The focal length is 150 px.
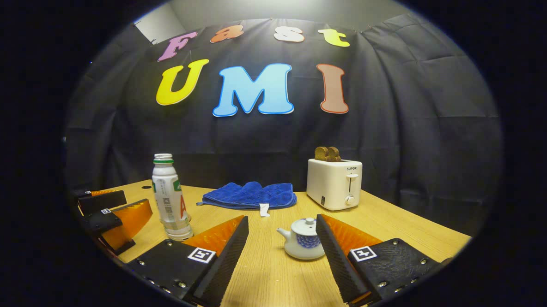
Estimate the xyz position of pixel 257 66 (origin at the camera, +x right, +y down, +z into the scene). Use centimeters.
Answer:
(-8.5, -49.3, 61.0)

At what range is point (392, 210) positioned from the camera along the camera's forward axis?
29.3 cm

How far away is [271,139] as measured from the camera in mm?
611

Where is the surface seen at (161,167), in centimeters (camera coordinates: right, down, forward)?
(-18.7, 2.6, 19.0)

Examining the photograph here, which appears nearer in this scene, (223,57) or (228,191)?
(228,191)

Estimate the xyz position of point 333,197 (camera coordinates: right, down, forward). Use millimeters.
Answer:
(171, 143, 377)

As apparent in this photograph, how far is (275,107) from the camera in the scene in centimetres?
59.9

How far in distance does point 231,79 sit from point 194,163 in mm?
486

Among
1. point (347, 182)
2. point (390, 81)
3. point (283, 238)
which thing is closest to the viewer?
point (283, 238)

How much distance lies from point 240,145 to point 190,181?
339 mm

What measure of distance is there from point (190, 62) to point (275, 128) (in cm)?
71.1

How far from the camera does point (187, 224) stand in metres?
0.211

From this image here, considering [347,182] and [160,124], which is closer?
[347,182]

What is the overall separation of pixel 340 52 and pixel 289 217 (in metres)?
1.010

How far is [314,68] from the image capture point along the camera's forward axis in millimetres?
615

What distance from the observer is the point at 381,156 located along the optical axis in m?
0.548

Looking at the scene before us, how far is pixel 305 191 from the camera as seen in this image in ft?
2.005

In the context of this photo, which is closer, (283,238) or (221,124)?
(283,238)

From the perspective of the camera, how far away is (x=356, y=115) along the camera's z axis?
0.617 meters

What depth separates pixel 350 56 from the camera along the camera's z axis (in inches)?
24.43

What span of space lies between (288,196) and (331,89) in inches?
23.26

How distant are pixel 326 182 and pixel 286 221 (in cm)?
17.2

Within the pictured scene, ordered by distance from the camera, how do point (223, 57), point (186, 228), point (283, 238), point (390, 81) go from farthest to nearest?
1. point (223, 57)
2. point (390, 81)
3. point (283, 238)
4. point (186, 228)
